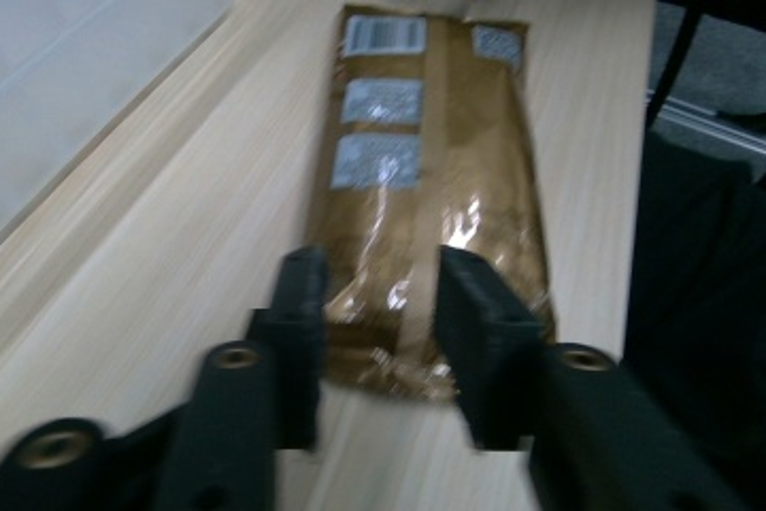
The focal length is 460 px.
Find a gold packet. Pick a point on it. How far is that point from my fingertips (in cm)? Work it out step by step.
Where the fingertips would meet: at (382, 282), depth ≈ 11.2 cm
Gold packet: at (426, 165), depth ≈ 16.2 cm
Ahead = object depth - fingertip depth = 16.2 - 11.2 = 5.0 cm
Right of the fingertips ≈ 2.0 cm
Down from the fingertips ≈ -3.8 cm
Total distance = √(ahead² + right² + down²) = √(5.0² + 2.0² + (-3.8)²) = 6.6 cm
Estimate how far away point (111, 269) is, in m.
0.165
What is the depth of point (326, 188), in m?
0.163
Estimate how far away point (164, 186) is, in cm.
18.4
